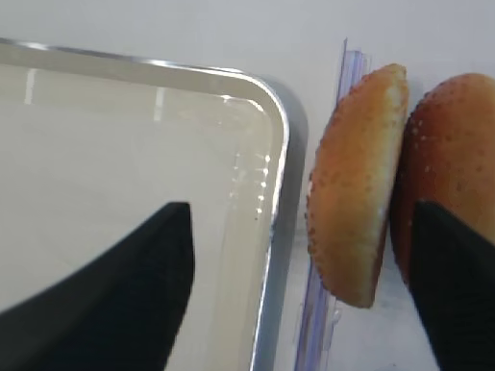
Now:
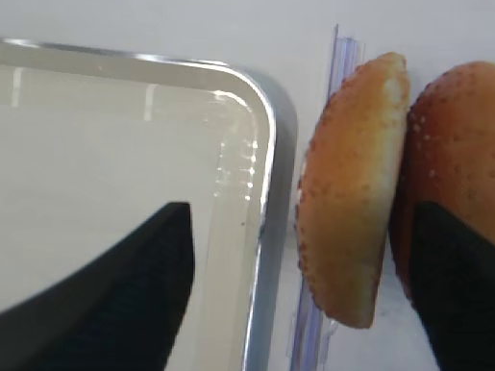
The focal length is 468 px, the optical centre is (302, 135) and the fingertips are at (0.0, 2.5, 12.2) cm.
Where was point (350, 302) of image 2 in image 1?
[352, 280]
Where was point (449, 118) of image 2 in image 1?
[443, 121]
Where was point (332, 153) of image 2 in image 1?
[339, 148]
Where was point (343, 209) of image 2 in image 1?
[348, 195]
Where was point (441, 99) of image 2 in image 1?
[437, 105]
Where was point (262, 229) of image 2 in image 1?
[274, 223]
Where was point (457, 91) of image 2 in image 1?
[450, 98]
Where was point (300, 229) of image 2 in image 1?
[310, 216]
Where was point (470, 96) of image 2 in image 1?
[461, 103]
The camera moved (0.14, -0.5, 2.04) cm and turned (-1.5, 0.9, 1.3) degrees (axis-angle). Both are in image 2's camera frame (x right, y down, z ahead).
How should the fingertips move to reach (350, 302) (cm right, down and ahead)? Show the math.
Same point in image 1: (352, 280)
Lens distortion: small
With the camera's turn undone = (352, 280) rotated by (1.5, -0.9, -1.3) degrees = (347, 265)
Disparity in y = 265 - 302 = -37 px
Pixels from centre = 265 - 135 = 130 px
Depth = (focal length * move down - pixels from centre * move ahead) / disparity = (468 * (-0.5) - 130 * 2.04) / (-37) = (-234 - 265.2) / (-37) = -499.2 / (-37) = 13.5 cm
Right of the camera = (x - centre x) * depth / focal length = (350 - 302) * 13.5 / 468 = 1.4 cm
Down from the camera = (y - centre y) * depth / focal length = (302 - 135) * 13.5 / 468 = 4.8 cm
From the fingertips = (right, down, depth) - fingertips = (1.4, 4.8, 13.5) - (0.0, 2.5, 12.2) = (1.4, 2.3, 1.3) cm
Between the fingers? no
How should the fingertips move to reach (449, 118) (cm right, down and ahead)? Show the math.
Same point in image 1: (443, 121)
Lens distortion: small
With the camera's turn undone = (443, 121) rotated by (1.5, -0.9, -1.3) degrees = (435, 106)
Disparity in x = 435 - 449 = -14 px
Pixels from centre = 435 - 302 = 133 px
Depth = (focal length * move right - pixels from centre * move ahead) / disparity = (468 * 0.14 - 133 * 2.04) / (-14) = (65.52 - 271.32) / (-14) = -205.8 / (-14) = 14.7 cm
Right of the camera = (x - centre x) * depth / focal length = (449 - 302) * 14.7 / 468 = 4.6 cm
Down from the camera = (y - centre y) * depth / focal length = (118 - 135) * 14.7 / 468 = -0.5 cm
From the fingertips = (right, down, depth) - fingertips = (4.6, -0.5, 14.7) - (0.0, 2.5, 12.2) = (4.6, -3.0, 2.5) cm
Between the fingers? no
